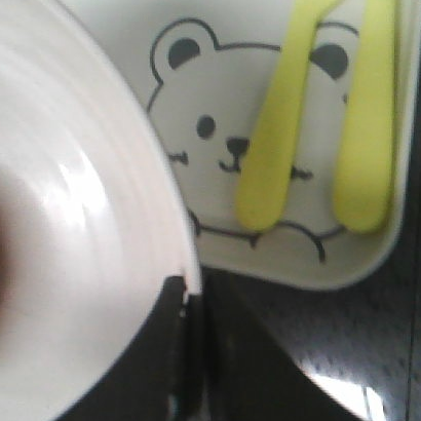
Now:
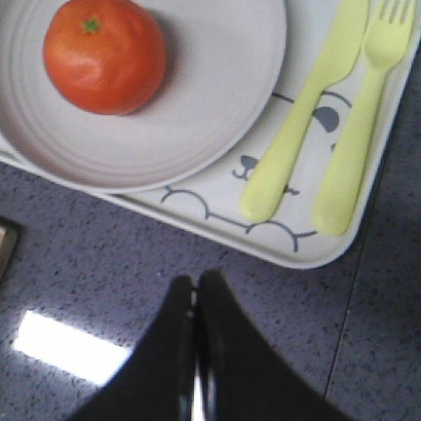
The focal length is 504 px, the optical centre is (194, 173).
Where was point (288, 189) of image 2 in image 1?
[295, 173]
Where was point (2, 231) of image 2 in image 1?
out of view
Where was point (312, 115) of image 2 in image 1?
[310, 61]
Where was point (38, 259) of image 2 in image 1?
hidden
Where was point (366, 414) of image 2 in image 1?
out of view
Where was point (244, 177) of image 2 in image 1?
[236, 168]
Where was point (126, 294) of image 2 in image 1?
hidden
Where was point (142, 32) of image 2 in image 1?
hidden
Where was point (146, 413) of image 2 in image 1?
on the gripper
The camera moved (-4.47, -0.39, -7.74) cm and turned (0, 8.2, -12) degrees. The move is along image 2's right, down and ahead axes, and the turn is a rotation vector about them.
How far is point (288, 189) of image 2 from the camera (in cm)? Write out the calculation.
Same point in image 1: (295, 173)
Lens distortion: small
Corrected for the turn = (295, 173) rotated by (0, -8.2, 12) degrees = (220, 186)
Parallax in x = 220 - 288 = -68 px
Pixels from centre = 220 - 194 = 26 px
Depth = (focal length * move right - pixels from centre * move ahead) / parallax = (504 * (-4.47) - 26 * (-7.74)) / (-68) = (-2252.88 - (-201.24)) / (-68) = -2051.64 / (-68) = 30.2 cm
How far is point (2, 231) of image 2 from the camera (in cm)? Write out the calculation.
Same point in image 1: out of view, so can't triangulate
Depth by eye ≈ 31.3 cm
